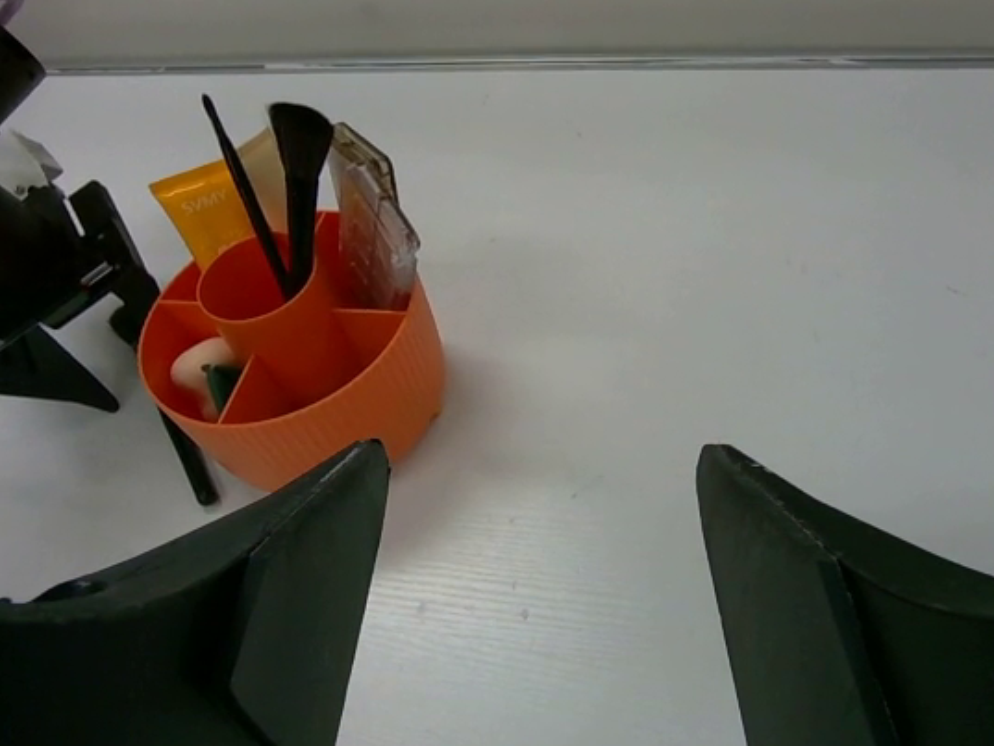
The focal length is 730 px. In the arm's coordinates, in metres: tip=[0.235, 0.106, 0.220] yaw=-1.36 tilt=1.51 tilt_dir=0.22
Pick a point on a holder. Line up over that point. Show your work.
Holder: pixel (356, 387)
Where the gripper would land: (607, 703)
Gap right in the image: about -0.105 m
Gap up in the image: about 0.121 m
Image right, in the arm's axes = (cos(yaw), sin(yaw)) = (cos(-1.36), sin(-1.36)) = (0.209, -0.978)
Image up, in the arm's axes = (-sin(yaw), cos(yaw)) = (0.978, 0.209)
Move = gap right * image right + gap up * image up = -0.105 * (0.209, -0.978) + 0.121 * (0.978, 0.209) = (0.096, 0.128) m
Goal = tip + move = (0.235, 0.106) + (0.096, 0.128) = (0.331, 0.234) m
Distance to move = sqrt(0.096^2 + 0.128^2) = 0.160 m
Lined up before the move (within 0.02 m)? 0.160 >= 0.02, so no
